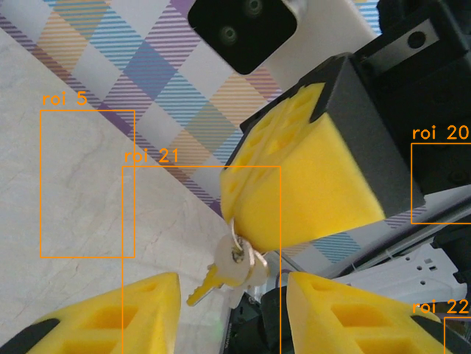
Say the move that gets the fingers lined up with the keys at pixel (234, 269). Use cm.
0.0cm to the right and 1.5cm up.

